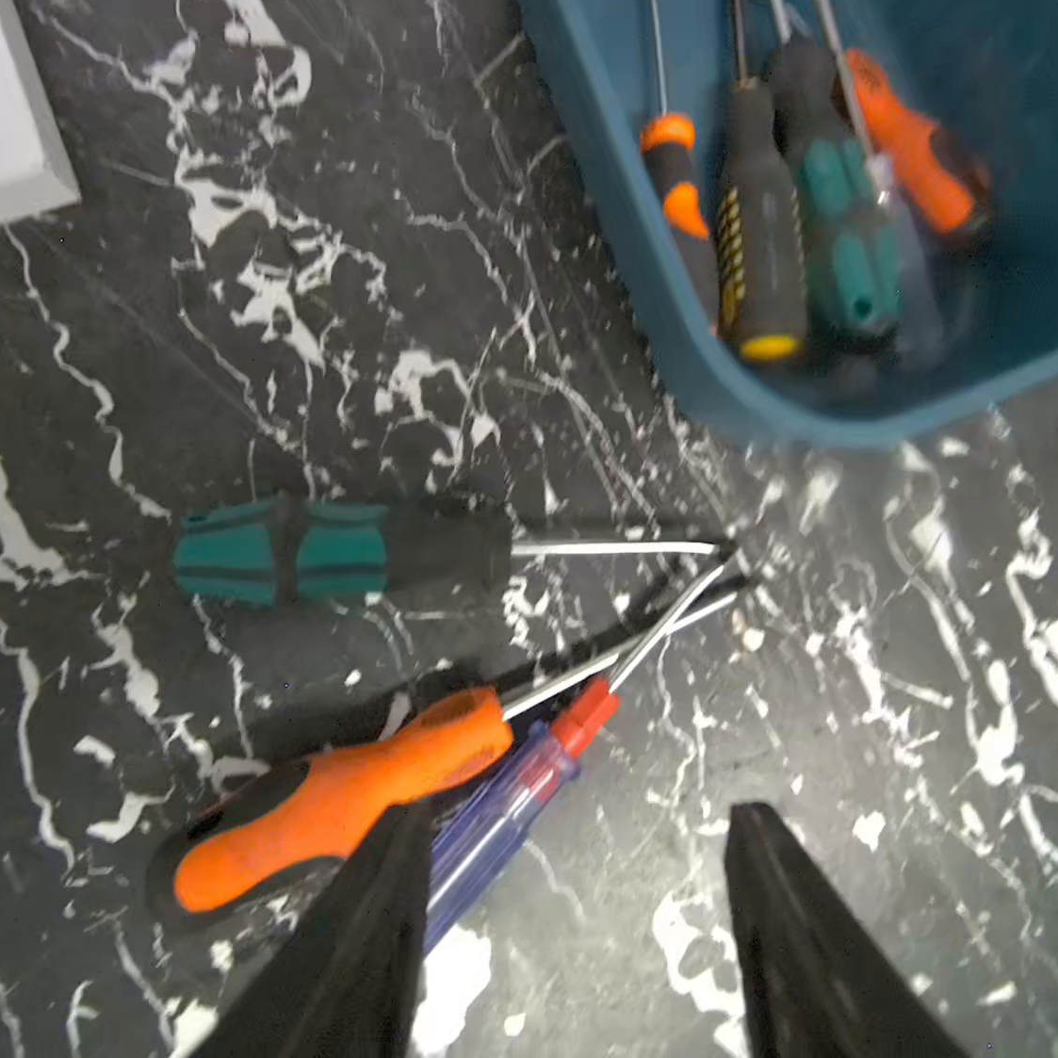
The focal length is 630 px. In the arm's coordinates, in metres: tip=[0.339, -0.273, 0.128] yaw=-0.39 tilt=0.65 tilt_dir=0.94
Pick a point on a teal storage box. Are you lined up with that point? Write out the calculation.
Teal storage box: pixel (963, 4)
Going straight down, the gripper lands at: (523, 708)
Gap right in the image ≈ 0.154 m
Gap up in the image ≈ 0.228 m
Image right, in the arm's axes = (cos(yaw), sin(yaw)) = (cos(-0.39), sin(-0.39)) = (0.925, -0.380)
Image up, in the arm's axes = (-sin(yaw), cos(yaw)) = (0.380, 0.925)
Move = gap right × image right + gap up × image up = 0.154 × (0.925, -0.380) + 0.228 × (0.380, 0.925) = (0.229, 0.152) m
New position = tip + move = (0.339, -0.273) + (0.229, 0.152) = (0.568, -0.121) m
Length of the move = √(0.229² + 0.152²) = 0.275 m
Lined up (within 0.02 m)? 0.275 ≥ 0.02, so no
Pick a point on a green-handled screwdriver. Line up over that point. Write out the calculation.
Green-handled screwdriver: pixel (850, 243)
Going straight down, the gripper lands at: (523, 708)
Gap right in the image ≈ 0.105 m
Gap up in the image ≈ 0.141 m
Image right, in the arm's axes = (cos(yaw), sin(yaw)) = (cos(-0.39), sin(-0.39)) = (0.925, -0.380)
Image up, in the arm's axes = (-sin(yaw), cos(yaw)) = (0.380, 0.925)
Move = gap right × image right + gap up × image up = 0.105 × (0.925, -0.380) + 0.141 × (0.380, 0.925) = (0.151, 0.091) m
New position = tip + move = (0.339, -0.273) + (0.151, 0.091) = (0.490, -0.182) m
Length of the move = √(0.151² + 0.091²) = 0.176 m
Lined up already (within 0.02 m)? 0.176 ≥ 0.02, so no
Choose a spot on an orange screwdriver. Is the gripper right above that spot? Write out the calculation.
Orange screwdriver: pixel (297, 820)
Going straight down, the gripper lands at: (523, 708)
Gap right in the image ≈ -0.061 m
Gap up in the image ≈ -0.022 m
Image right, in the arm's axes = (cos(yaw), sin(yaw)) = (cos(-0.39), sin(-0.39)) = (0.925, -0.380)
Image up, in the arm's axes = (-sin(yaw), cos(yaw)) = (0.380, 0.925)
Move = gap right × image right + gap up × image up = -0.061 × (0.925, -0.380) + (-0.022) × (0.380, 0.925) = (-0.065, 0.003) m
New position = tip + move = (0.339, -0.273) + (-0.065, 0.003) = (0.274, -0.270) m
Length of the move = √((-0.065)² + 0.003²) = 0.065 m
Lined up (within 0.02 m)? 0.065 ≥ 0.02, so no
